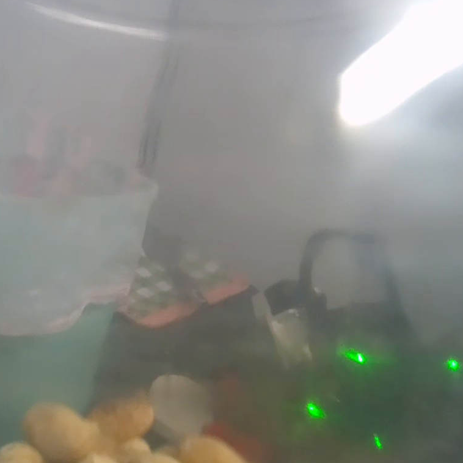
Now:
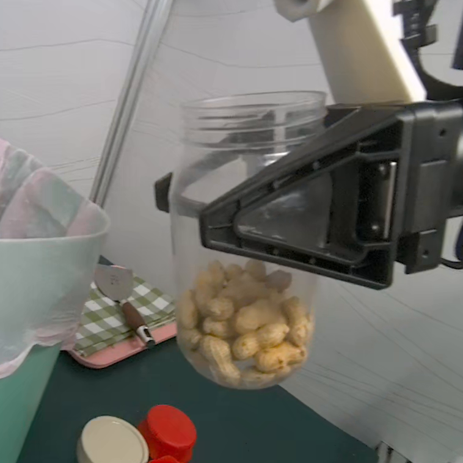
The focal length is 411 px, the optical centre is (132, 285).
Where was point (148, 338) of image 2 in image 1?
[201, 300]
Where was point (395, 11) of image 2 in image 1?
moved
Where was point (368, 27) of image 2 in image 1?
moved
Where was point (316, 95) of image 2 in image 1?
moved
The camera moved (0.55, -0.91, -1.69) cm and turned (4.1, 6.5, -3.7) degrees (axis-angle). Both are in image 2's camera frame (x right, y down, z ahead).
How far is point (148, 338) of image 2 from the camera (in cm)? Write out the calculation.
Same point in image 1: (201, 300)
Lens distortion: small
Corrected for the turn = (201, 300) rotated by (-4.1, -6.5, 3.7) degrees = (152, 332)
Parallax in y = 332 − 338 = -6 px, too small to triangulate
Depth by eye ≈ 65.8 cm
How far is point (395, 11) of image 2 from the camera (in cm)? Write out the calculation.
Same point in image 1: it moved, so can't triangulate
Depth by eye ≈ 16.1 cm
